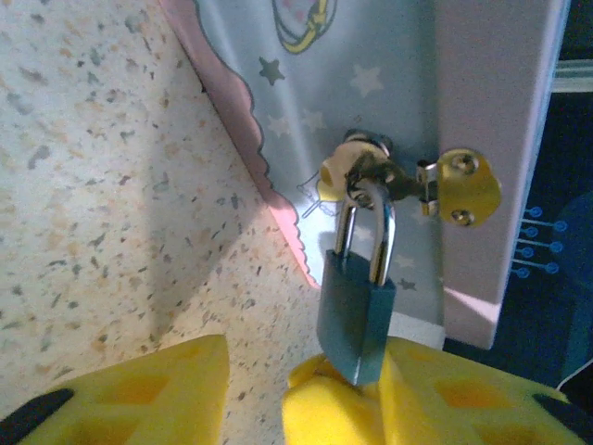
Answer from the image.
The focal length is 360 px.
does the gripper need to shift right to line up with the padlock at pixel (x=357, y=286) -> yes
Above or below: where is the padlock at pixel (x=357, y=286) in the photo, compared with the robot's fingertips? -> above
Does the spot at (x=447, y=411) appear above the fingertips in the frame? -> no
